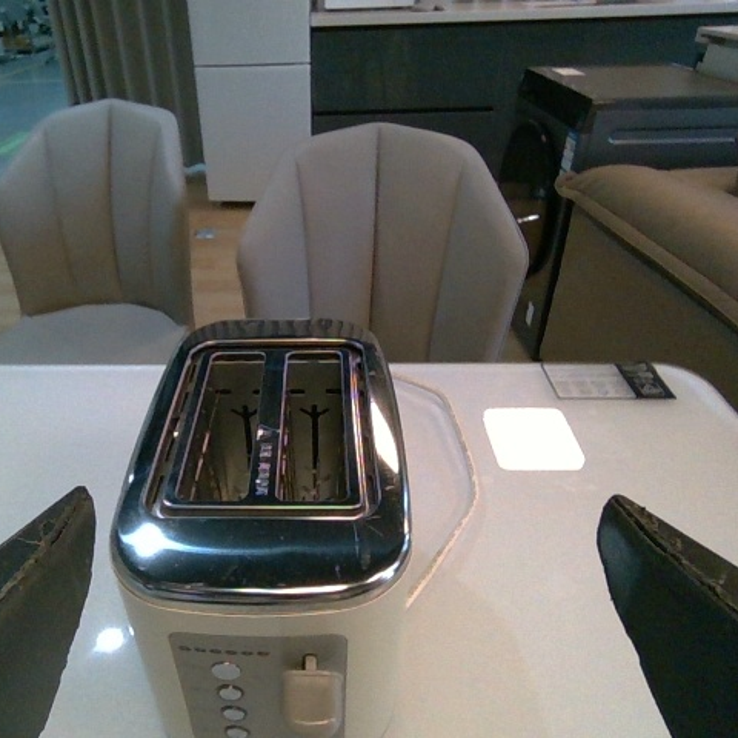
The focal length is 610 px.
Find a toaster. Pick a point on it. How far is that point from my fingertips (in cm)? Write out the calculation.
Where the fingertips would meet: pixel (343, 513), depth ≈ 10.0 cm
Toaster: pixel (262, 531), depth ≈ 29.4 cm
Ahead = object depth - fingertip depth = 29.4 - 10.0 = 19.4 cm
Right of the fingertips ≈ -2.4 cm
Down from the fingertips ≈ 5.2 cm
Straight-line distance = sqrt(ahead^2 + right^2 + down^2) = sqrt(19.4^2 + (-2.4)^2 + 5.2^2) = 20.2 cm
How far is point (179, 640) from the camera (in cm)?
28.4
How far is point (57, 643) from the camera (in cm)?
8.7
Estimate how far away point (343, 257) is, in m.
1.124
